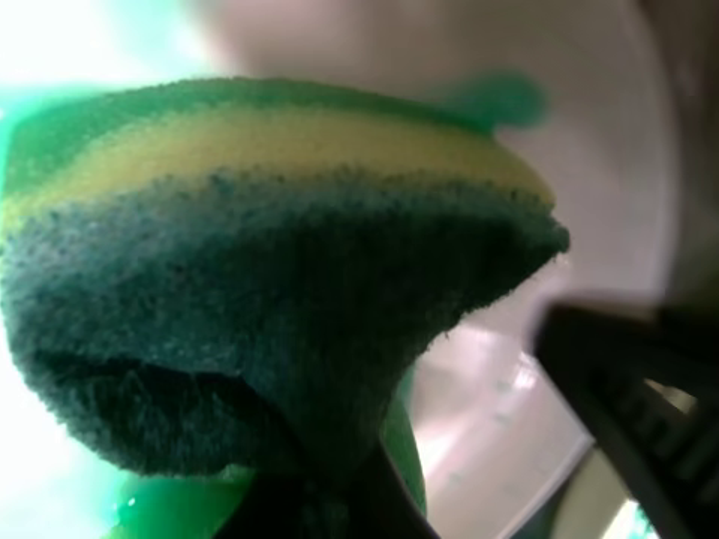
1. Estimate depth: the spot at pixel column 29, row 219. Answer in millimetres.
66 mm
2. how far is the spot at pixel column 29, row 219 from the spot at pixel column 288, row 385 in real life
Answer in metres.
0.045 m
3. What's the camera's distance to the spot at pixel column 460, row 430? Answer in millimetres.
146 mm
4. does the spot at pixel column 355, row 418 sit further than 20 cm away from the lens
no
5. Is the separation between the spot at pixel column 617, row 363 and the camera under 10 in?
yes
